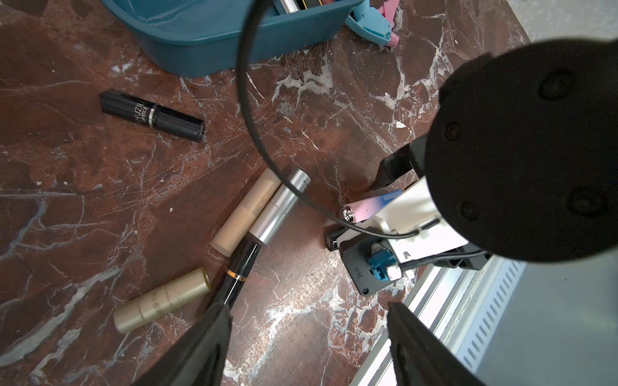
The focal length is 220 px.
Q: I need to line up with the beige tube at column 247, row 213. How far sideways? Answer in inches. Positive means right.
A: -2
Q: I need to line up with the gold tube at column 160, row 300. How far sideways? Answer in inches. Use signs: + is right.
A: -4
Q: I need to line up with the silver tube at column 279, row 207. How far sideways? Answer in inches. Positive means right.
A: -1
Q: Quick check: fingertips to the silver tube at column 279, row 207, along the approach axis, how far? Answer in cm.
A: 11
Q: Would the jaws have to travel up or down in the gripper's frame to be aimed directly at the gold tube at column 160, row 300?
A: down
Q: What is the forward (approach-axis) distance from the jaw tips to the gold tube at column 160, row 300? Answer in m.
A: 0.05
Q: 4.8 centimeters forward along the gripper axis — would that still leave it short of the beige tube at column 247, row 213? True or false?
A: True
